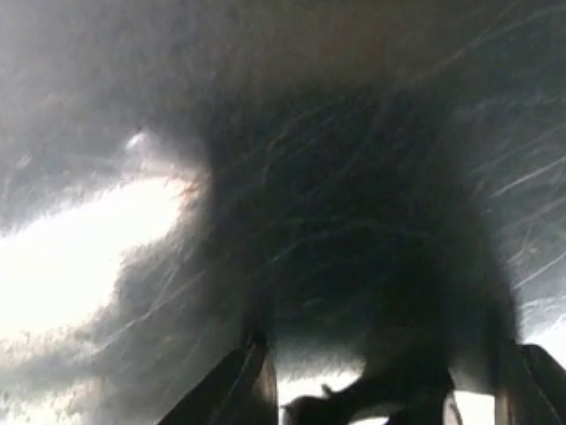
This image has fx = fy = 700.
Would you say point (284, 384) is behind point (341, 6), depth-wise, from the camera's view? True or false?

True.

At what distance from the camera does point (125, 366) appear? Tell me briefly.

Approximately 4.0 inches.

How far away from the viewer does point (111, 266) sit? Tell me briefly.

I'd estimate 3.8 inches.

